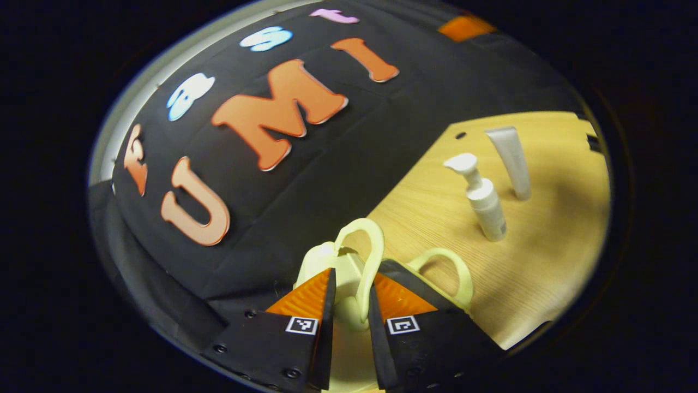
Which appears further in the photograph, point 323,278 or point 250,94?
point 250,94

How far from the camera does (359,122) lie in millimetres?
580

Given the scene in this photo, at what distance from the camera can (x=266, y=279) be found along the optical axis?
2.122 feet

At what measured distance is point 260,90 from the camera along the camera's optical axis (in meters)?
0.43

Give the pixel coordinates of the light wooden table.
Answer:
(545, 262)

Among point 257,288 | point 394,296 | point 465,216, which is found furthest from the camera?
point 257,288

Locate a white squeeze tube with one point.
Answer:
(511,161)

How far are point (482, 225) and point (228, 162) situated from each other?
706 millimetres

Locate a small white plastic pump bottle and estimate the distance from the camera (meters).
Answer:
[486,201], 0.190 meters

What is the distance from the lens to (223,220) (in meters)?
0.52

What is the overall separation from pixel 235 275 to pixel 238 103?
2.594 feet

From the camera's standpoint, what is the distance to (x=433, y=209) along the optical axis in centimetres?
43.2

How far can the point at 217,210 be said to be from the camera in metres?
0.50

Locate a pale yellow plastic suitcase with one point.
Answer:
(343,349)

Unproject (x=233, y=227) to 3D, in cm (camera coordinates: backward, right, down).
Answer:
(-54.5, -43.1, 11.9)

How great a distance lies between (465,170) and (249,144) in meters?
0.58

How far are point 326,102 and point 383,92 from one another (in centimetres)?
23.8

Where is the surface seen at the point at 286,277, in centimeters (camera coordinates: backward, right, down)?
(-66.8, -27.2, 38.5)

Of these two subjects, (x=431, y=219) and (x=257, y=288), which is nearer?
(x=431, y=219)

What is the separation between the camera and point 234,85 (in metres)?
0.40

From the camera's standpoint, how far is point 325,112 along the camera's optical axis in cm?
52.2
